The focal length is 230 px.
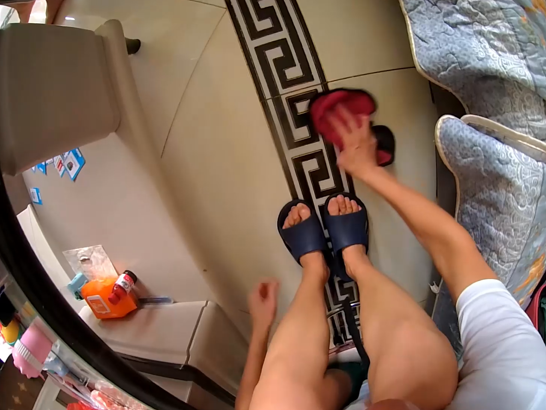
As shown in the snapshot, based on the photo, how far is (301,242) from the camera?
562 mm

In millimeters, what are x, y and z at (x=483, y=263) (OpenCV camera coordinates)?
(260, 75, 190)

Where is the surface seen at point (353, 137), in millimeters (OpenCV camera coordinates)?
(161, -137, 432)

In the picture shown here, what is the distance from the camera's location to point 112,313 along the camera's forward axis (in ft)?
1.592

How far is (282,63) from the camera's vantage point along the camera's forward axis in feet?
1.410

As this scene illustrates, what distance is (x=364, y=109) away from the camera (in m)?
0.427

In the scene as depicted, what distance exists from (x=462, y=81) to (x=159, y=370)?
74.8 cm

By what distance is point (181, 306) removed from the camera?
519 millimetres

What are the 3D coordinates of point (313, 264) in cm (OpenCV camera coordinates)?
(9.3, 14.1, 52.4)

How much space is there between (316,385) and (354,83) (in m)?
0.588

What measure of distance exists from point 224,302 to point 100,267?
1.301ft

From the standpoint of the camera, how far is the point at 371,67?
1.678 ft

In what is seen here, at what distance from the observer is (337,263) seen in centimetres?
60.2

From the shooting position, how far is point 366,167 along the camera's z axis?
16.71 inches

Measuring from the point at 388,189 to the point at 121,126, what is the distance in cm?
51.7

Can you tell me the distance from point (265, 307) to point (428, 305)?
0.579 m

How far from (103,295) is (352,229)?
68.7cm

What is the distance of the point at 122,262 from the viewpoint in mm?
557
